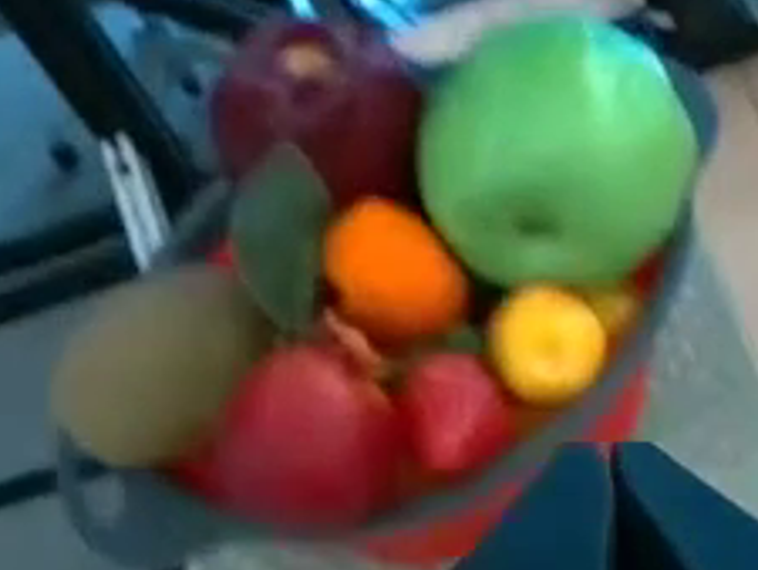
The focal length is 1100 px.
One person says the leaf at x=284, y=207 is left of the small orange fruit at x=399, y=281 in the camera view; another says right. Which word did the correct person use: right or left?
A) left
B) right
A
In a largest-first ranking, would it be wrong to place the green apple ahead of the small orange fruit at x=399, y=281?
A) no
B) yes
A
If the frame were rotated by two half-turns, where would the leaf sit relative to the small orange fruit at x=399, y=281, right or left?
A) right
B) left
B
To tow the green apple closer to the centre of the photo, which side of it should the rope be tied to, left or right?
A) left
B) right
A
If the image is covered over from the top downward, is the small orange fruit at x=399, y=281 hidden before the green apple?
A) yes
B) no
B
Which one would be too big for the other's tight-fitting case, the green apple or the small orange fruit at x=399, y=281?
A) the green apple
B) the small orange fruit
A
